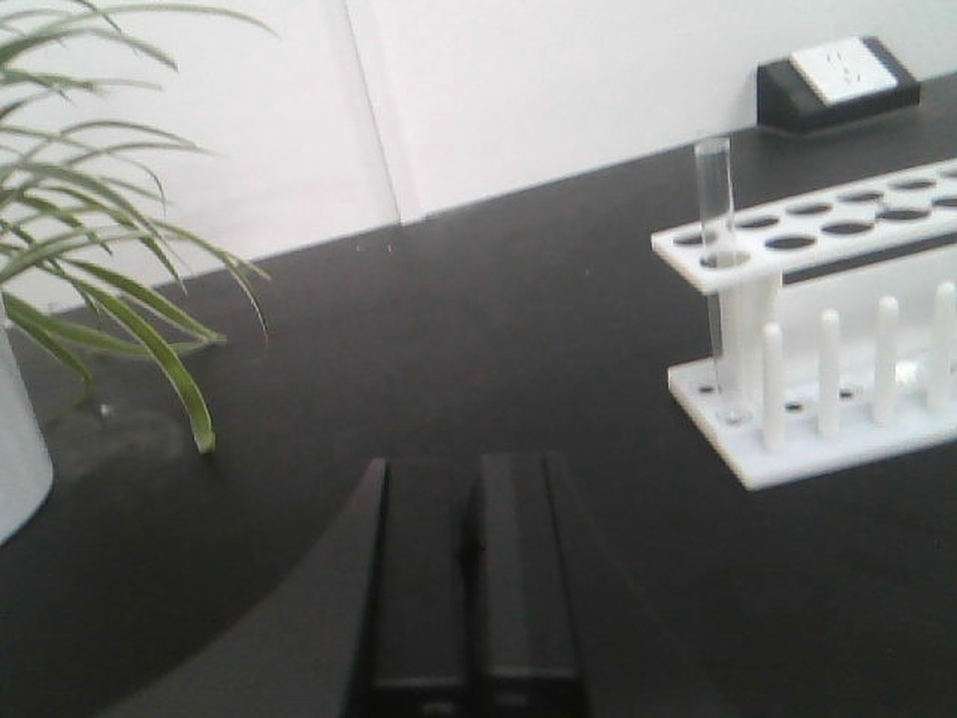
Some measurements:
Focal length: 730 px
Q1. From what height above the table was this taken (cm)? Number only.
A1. 24.0

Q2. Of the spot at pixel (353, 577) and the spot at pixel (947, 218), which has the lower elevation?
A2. spot at pixel (947, 218)

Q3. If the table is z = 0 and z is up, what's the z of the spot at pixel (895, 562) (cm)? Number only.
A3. 0.0

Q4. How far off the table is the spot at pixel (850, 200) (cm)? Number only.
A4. 8.9

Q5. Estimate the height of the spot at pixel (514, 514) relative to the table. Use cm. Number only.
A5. 17.5

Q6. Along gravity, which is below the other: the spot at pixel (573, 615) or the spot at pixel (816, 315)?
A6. spot at pixel (816, 315)

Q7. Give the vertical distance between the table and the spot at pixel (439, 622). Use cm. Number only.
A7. 17.6

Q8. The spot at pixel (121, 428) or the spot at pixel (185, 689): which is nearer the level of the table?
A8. spot at pixel (121, 428)

